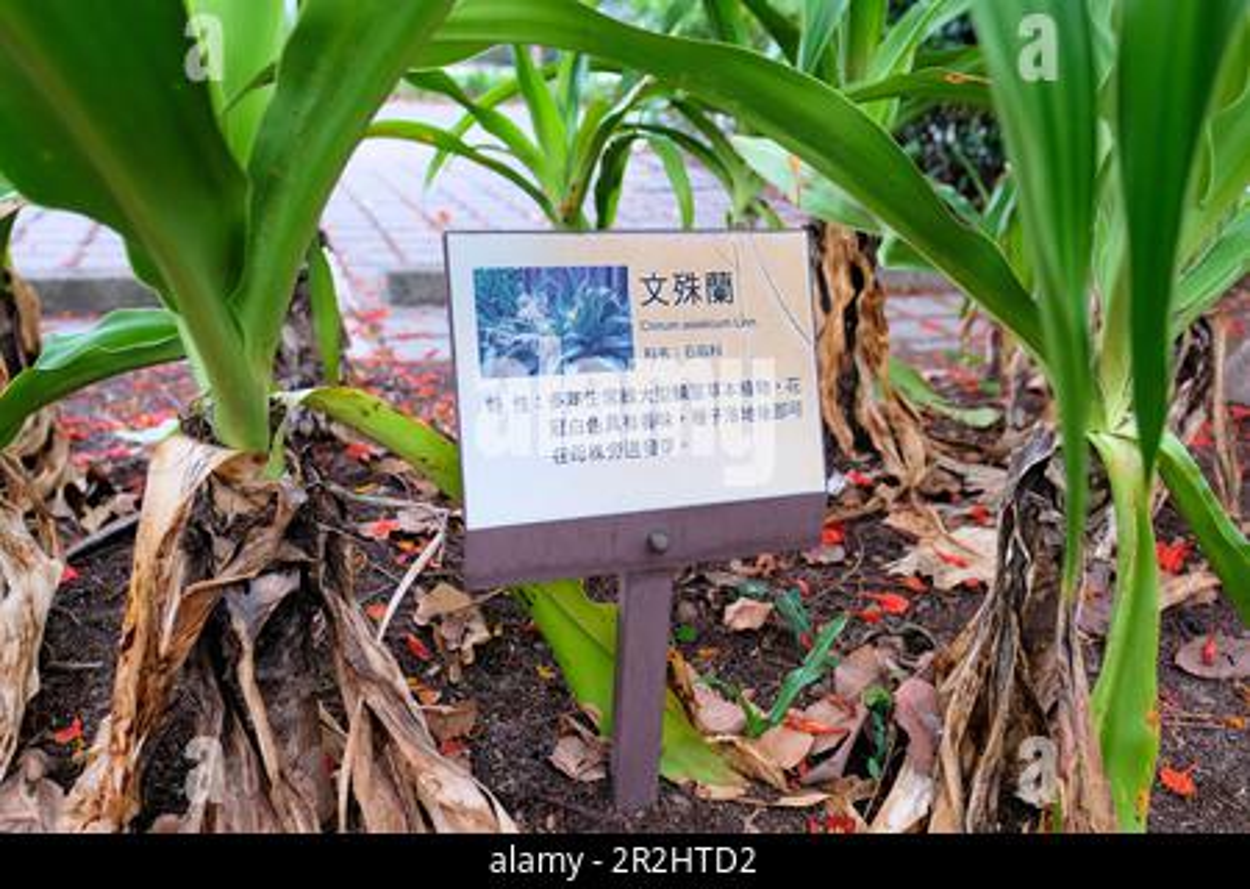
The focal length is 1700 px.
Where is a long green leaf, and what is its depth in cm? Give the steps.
Position in the image: (543, 601)
Edges: (348, 390), (720, 784)
Span in the image = sqrt((720 - 348)**2 + (784 - 390)**2) = 542 px
True span ~ 30.0 cm
Distance = focal length * true span / span in the image = 1700 * 30.0 / 542 = 94.1 cm
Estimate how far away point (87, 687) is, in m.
1.016
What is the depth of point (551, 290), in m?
0.838
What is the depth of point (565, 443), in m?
0.845
